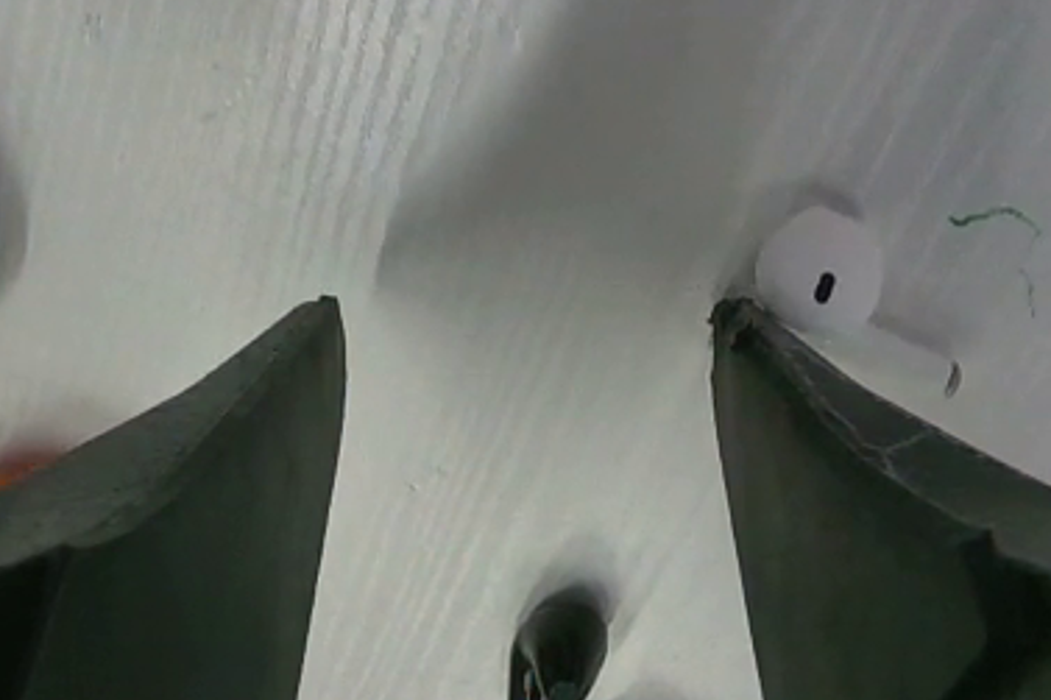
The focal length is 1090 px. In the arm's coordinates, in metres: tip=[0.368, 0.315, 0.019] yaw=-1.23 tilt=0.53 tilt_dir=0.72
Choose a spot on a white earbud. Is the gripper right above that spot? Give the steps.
White earbud: pixel (823, 257)
Spot straight below the gripper: (538, 296)
Error right in the picture ≈ 0.038 m
Error up in the picture ≈ 0.010 m
Picture right, in the arm's axes = (cos(yaw), sin(yaw)) = (cos(-1.23), sin(-1.23)) = (0.334, -0.942)
Picture up, in the arm's axes = (-sin(yaw), cos(yaw)) = (0.942, 0.334)
Move = error right × picture right + error up × picture up = 0.038 × (0.334, -0.942) + 0.010 × (0.942, 0.334) = (0.022, -0.032) m
Target = tip + move = (0.368, 0.315) + (0.022, -0.032) = (0.390, 0.283) m
Distance to move = √(0.022² + (-0.032)²) = 0.039 m
Lined up (within 0.02 m)? 0.039 ≥ 0.02, so no
